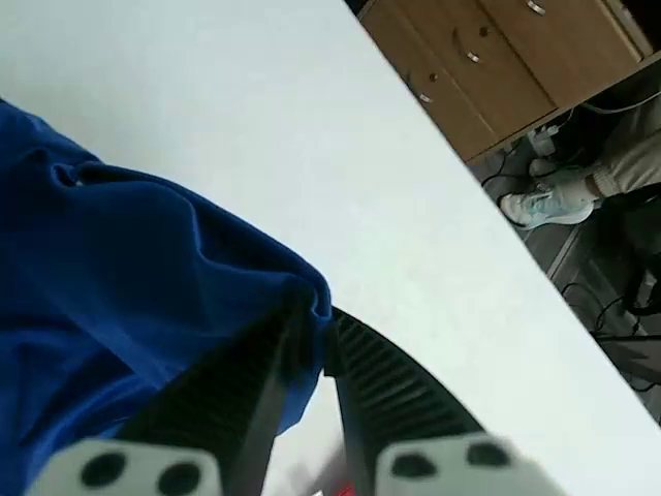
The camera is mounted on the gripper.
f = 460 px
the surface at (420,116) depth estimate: 0.441 meters
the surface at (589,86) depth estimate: 1.152 meters
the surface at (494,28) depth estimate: 1.210 meters
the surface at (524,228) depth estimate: 1.666 meters
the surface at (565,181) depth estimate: 1.543 meters
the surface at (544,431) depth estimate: 0.408 meters
